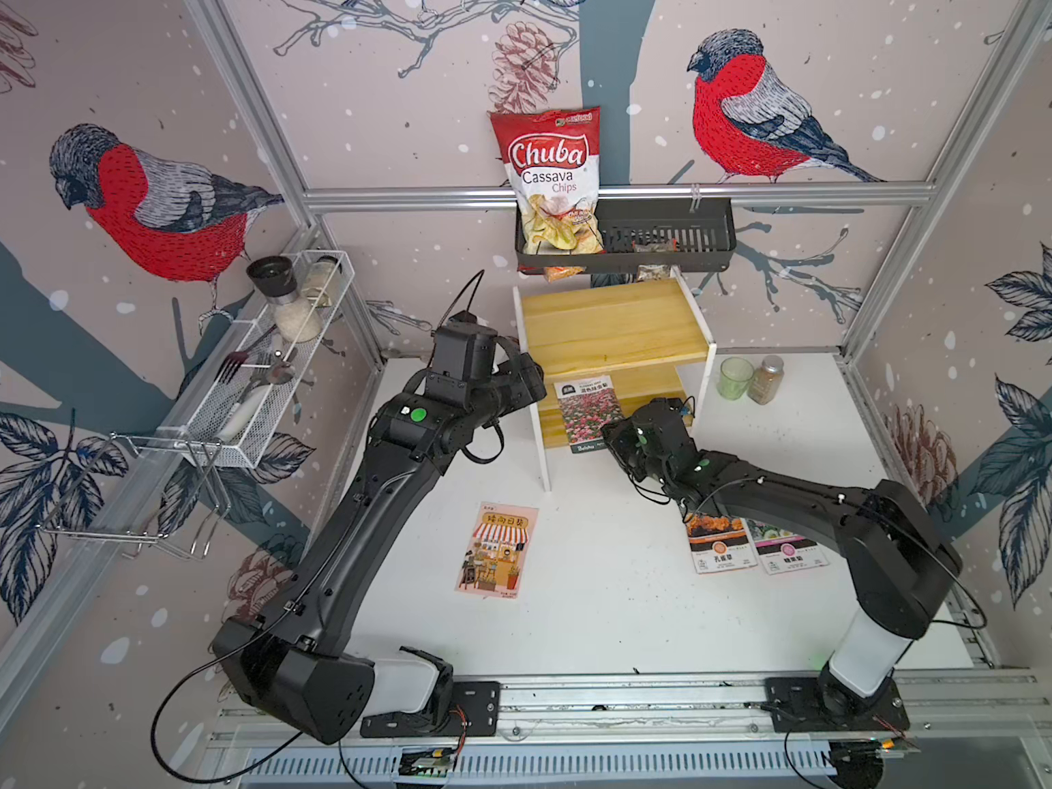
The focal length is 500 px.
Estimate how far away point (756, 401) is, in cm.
112.9
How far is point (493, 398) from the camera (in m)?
0.608
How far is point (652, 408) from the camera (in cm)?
71.3
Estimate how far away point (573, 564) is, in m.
0.898
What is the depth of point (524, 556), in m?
0.904
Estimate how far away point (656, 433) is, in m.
0.682
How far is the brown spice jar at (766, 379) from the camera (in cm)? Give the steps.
Endpoints: (755, 402), (778, 356)
Real span ~ 11.4 cm
Apparent span = sqrt((778 - 755)**2 + (402 - 356)**2) = 51 px
Depth = focal length * real span / apparent span = 500 * 11.4 / 51 = 111.8 cm
